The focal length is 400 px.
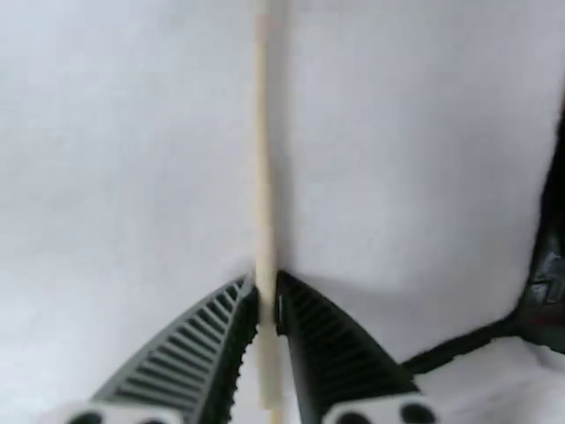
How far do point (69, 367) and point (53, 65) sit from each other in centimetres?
10.0

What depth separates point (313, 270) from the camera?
119 millimetres

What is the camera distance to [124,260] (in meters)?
0.114

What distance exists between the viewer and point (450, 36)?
0.286ft

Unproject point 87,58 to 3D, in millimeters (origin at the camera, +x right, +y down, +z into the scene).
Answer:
(-38, -31, 84)

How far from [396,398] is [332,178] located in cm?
5.3

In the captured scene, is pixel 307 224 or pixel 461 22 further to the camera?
pixel 307 224

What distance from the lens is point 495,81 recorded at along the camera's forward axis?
0.094m

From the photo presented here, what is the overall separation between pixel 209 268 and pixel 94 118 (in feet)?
0.165

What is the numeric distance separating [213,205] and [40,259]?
0.167 feet

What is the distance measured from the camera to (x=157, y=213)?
4.09 inches

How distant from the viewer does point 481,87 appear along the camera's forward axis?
3.71 inches

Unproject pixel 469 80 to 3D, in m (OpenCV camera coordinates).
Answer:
(0.045, -0.029, 0.093)

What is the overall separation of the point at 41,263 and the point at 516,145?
13.1 centimetres

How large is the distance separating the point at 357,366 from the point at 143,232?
0.064 m

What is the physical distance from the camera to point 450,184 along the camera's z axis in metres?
0.108

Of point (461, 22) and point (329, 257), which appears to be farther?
point (329, 257)

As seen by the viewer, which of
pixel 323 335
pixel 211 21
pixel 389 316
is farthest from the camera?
pixel 389 316

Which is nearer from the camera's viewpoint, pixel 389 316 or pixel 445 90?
pixel 445 90

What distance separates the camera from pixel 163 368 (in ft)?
0.307

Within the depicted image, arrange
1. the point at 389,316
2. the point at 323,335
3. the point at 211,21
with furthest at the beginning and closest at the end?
1. the point at 389,316
2. the point at 323,335
3. the point at 211,21

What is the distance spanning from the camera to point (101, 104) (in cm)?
8.7

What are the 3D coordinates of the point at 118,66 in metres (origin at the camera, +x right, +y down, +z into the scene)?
(-0.033, -0.030, 0.085)
